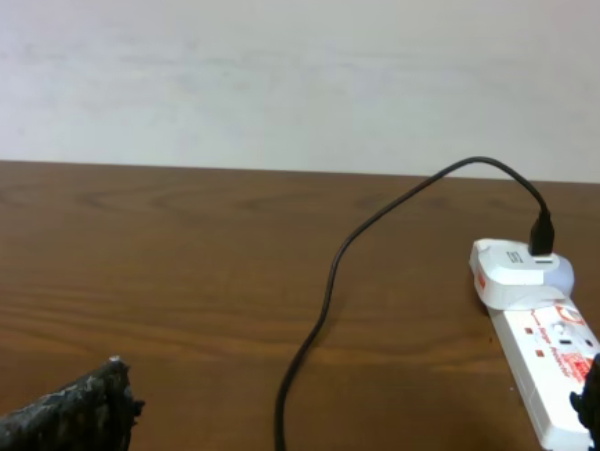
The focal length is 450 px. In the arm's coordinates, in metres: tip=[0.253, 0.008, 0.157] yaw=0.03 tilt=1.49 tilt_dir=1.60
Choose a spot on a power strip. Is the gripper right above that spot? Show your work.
Power strip: pixel (550, 345)
Going straight down, the gripper lands: below the picture
Error right in the picture ≈ 0.137 m
Error up in the picture ≈ 0.165 m
Picture right, in the arm's axes = (cos(yaw), sin(yaw)) = (cos(0.03), sin(0.03)) = (1.000, 0.030)
Picture up, in the arm's axes = (-sin(yaw), cos(yaw)) = (-0.030, 1.000)
Move = error right · picture right + error up · picture up = 0.137 · (1.000, 0.030) + 0.165 · (-0.030, 1.000) = (0.132, 0.169) m
Goal = tip + move = (0.253, 0.008) + (0.132, 0.169) = (0.385, 0.177) m
Length of the move = √(0.132² + 0.169²) = 0.214 m
Lined up (within 0.02 m)? 0.214 ≥ 0.02, so no
